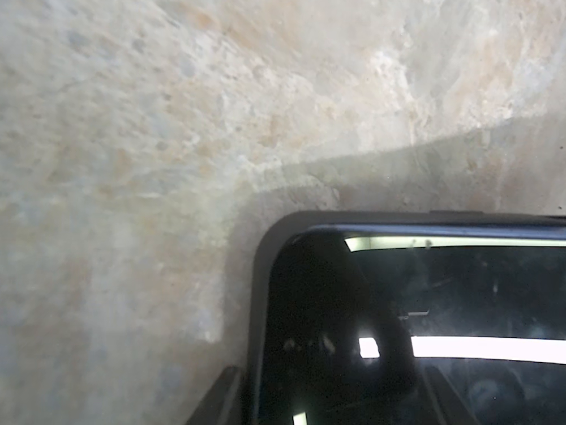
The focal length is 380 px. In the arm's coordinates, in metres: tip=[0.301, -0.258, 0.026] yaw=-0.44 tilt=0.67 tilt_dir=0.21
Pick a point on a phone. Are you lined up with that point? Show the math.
Phone: at (528, 303)
Spot straight below the gripper: (329, 389)
Offset right in the image ≈ 0.055 m
Offset up in the image ≈ 0.014 m
Image right, in the arm's axes = (cos(yaw), sin(yaw)) = (cos(-0.44), sin(-0.44)) = (0.905, -0.426)
Image up, in the arm's axes = (-sin(yaw), cos(yaw)) = (0.426, 0.905)
Move = offset right × image right + offset up × image up = 0.055 × (0.905, -0.426) + 0.014 × (0.426, 0.905) = (0.056, -0.011) m
Target = tip + move = (0.301, -0.258) + (0.056, -0.011) = (0.357, -0.269) m
Length of the move = √(0.056² + (-0.011)²) = 0.057 m
Lined up (within 0.02 m)? 0.057 ≥ 0.02, so no
